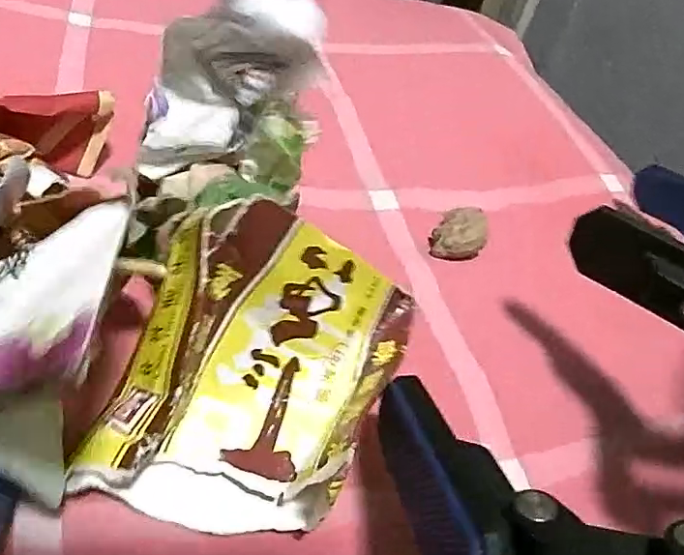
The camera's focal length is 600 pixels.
how far is it pixel [185, 214] to pixel [379, 146]
Use centimetres. Digits only. 12.2
I'd like to know the distance between pixel [289, 448] and pixel [209, 215]. Use centimetres. Digits only. 4.8
How far from the camera would you say pixel [185, 214] is in centimetres? Digits only. 11.7
